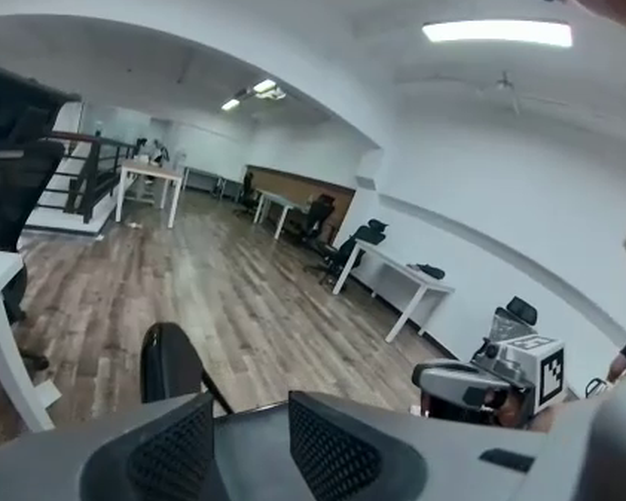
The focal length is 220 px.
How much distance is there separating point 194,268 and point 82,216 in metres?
1.562

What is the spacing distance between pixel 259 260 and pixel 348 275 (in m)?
1.702

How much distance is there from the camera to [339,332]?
6.660ft

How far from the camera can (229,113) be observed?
5.940m

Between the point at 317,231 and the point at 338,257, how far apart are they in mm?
1401

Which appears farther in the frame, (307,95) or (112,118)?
(112,118)

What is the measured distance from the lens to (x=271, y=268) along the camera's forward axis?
2848 mm

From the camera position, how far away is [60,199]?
5.736 ft

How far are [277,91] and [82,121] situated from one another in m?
6.084

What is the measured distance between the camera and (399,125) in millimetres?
3488

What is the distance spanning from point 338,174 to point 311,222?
43.89 inches

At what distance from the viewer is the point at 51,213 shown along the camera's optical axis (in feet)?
4.768

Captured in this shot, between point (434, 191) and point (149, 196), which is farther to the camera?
point (149, 196)

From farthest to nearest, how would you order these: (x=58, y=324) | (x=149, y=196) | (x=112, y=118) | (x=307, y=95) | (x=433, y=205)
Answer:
1. (x=112, y=118)
2. (x=149, y=196)
3. (x=433, y=205)
4. (x=307, y=95)
5. (x=58, y=324)

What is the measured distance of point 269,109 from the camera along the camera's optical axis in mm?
6118

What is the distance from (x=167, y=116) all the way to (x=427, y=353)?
7.855 metres

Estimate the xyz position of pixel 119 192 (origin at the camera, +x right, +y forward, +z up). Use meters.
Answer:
(-2.315, 2.104, 0.828)

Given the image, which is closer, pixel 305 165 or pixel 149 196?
pixel 149 196

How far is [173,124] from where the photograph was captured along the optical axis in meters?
5.284

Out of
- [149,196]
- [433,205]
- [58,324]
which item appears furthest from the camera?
[149,196]

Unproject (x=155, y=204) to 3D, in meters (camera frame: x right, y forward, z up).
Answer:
(-2.930, 3.583, 0.993)

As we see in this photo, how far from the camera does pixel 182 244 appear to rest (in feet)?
7.739

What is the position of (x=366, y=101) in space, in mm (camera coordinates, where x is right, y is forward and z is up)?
(827, 3001, 2080)
